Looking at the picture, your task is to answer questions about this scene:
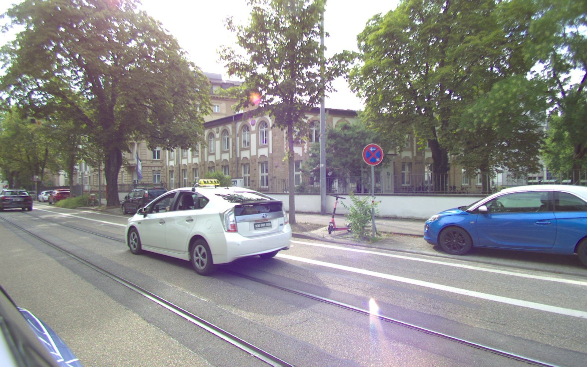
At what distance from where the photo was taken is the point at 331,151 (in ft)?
65.1

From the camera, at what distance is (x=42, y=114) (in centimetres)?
2343

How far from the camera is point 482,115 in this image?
15.0 metres

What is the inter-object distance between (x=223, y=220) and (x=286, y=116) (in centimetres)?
673

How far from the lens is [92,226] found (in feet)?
41.4

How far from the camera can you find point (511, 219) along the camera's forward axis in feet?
19.7

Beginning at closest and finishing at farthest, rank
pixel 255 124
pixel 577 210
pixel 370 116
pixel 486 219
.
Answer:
pixel 577 210 < pixel 486 219 < pixel 370 116 < pixel 255 124

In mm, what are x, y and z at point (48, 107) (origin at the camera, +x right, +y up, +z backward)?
(-17415, 5281, -22082)

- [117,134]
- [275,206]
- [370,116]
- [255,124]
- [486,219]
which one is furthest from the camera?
[255,124]

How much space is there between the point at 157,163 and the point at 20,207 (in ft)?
86.4

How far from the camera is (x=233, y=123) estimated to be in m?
29.2

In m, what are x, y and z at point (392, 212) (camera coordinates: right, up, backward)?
(4.23, -1.21, -12.51)

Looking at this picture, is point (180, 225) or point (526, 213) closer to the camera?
point (180, 225)

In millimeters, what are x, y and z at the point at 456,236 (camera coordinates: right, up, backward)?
(3706, -1162, -6758)

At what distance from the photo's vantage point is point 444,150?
21.0 metres

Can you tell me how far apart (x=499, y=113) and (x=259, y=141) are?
58.7ft

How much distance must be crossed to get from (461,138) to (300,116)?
13346 millimetres

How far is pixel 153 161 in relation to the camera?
154 feet

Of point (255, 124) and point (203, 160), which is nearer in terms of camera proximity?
point (255, 124)

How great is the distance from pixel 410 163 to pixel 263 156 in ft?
48.7

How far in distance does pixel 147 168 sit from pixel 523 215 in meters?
48.2

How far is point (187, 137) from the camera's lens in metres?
19.5

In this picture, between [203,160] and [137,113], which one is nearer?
[137,113]
